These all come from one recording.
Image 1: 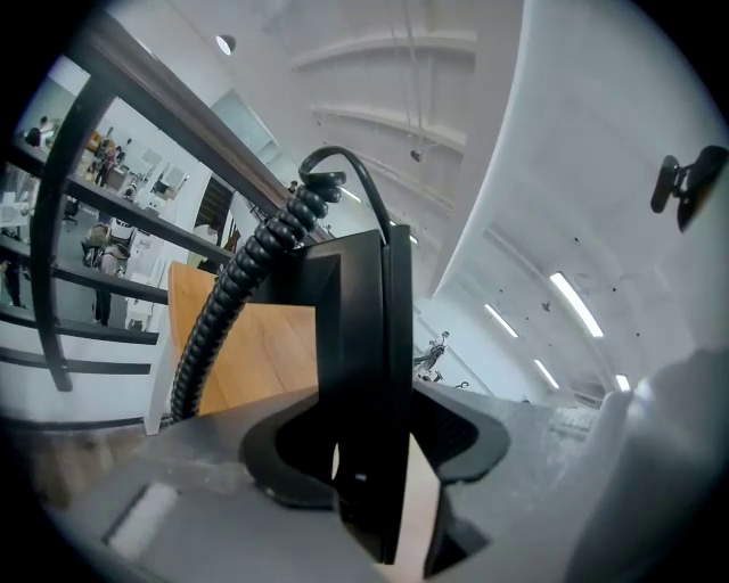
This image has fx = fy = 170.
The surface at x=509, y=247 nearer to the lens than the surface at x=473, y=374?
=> Yep
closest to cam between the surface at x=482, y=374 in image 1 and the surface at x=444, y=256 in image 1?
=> The surface at x=444, y=256 in image 1
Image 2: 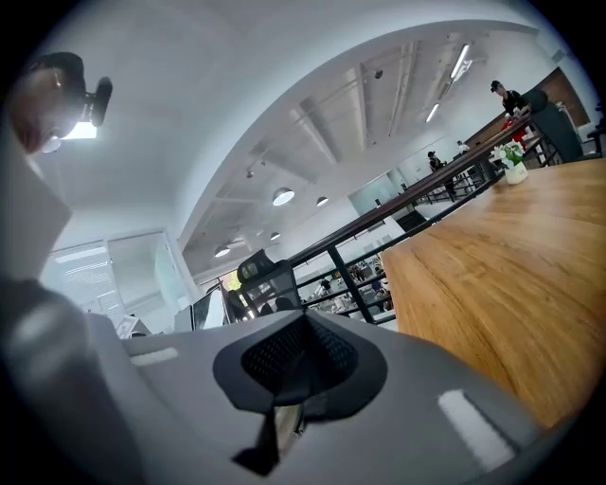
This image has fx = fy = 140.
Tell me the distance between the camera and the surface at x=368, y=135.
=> 15.3 ft
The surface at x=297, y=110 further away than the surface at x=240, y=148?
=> Yep
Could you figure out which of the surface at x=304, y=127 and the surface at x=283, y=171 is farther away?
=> The surface at x=283, y=171
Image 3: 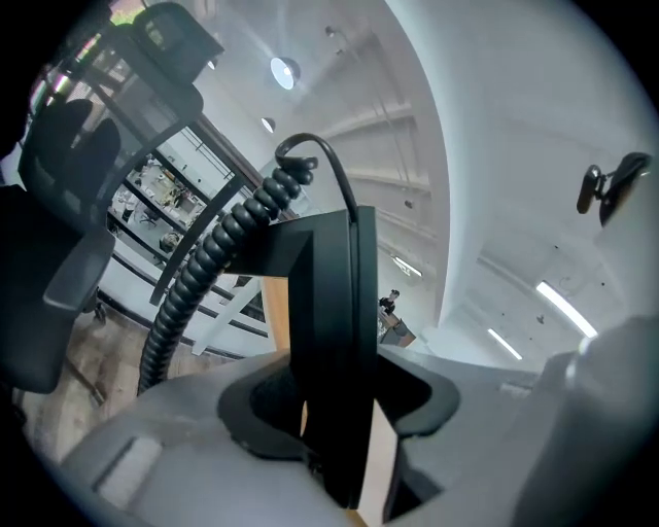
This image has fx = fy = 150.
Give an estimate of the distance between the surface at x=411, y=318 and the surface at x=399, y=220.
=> 11.7 ft
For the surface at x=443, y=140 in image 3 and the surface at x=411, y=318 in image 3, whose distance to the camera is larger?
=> The surface at x=411, y=318 in image 3
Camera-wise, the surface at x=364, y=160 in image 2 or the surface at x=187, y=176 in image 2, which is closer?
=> The surface at x=187, y=176 in image 2
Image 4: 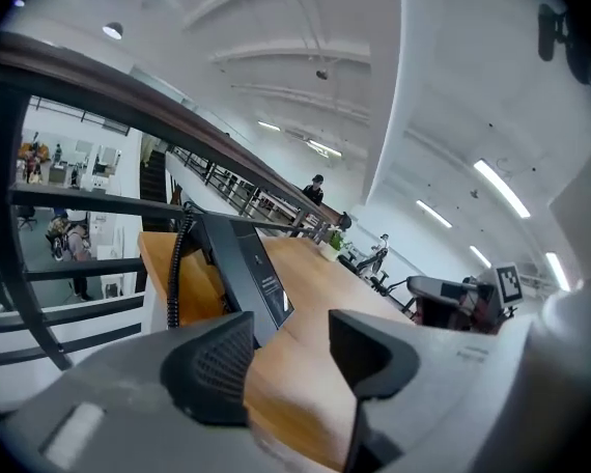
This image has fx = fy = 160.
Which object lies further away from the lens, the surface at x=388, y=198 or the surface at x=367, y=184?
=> The surface at x=388, y=198
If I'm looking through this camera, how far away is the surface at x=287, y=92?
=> 11.4 ft
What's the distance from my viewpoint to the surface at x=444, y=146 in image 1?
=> 7.6 ft
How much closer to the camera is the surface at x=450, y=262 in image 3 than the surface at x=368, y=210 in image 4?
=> 10.7 ft
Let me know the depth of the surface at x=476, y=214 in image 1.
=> 5.3 ft
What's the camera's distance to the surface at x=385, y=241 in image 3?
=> 21.4 ft
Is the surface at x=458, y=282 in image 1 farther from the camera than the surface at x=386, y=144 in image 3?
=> Yep
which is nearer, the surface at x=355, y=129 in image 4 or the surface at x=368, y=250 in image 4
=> The surface at x=355, y=129 in image 4
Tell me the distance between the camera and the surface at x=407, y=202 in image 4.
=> 15.3 ft
